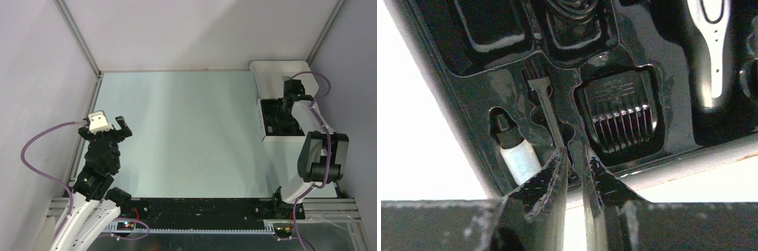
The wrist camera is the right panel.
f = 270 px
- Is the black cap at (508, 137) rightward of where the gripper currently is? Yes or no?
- no
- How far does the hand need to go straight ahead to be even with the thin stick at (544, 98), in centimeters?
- About 3.5 cm.
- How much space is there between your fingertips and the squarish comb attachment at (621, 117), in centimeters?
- Distance is 5.0 cm.
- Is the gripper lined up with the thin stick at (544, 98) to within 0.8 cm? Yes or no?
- no
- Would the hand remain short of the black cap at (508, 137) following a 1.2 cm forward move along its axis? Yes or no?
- yes
